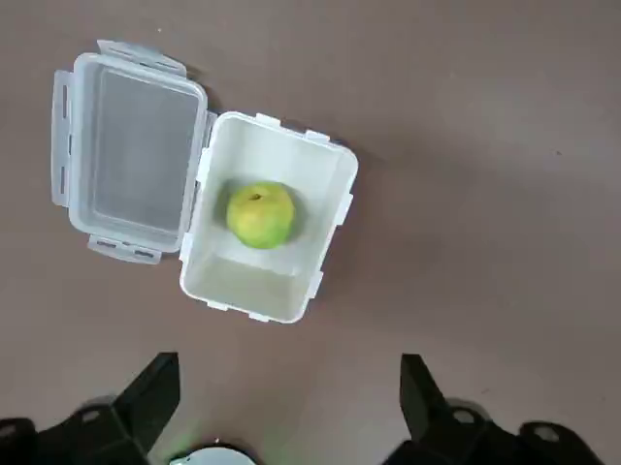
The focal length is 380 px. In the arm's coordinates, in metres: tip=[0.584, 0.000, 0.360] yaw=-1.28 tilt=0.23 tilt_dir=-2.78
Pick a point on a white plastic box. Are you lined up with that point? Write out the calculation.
White plastic box: pixel (320, 185)
Going straight down, the gripper lands at: (305, 181)
Gap right in the picture: about 0.019 m
Gap up in the picture: about -0.005 m
Picture right, in the arm's axes = (cos(yaw), sin(yaw)) = (cos(-1.28), sin(-1.28)) = (0.287, -0.958)
Picture up, in the arm's axes = (-sin(yaw), cos(yaw)) = (0.958, 0.287)
Move = gap right * picture right + gap up * picture up = 0.019 * (0.287, -0.958) + (-0.005) * (0.958, 0.287) = (0.001, -0.020) m
Goal = tip + move = (0.584, 0.000) + (0.001, -0.020) = (0.585, -0.020) m
Distance to move = sqrt(0.001^2 + (-0.020)^2) = 0.02002 m
Lined up (within 0.02 m)? 0.02002 >= 0.02, so no
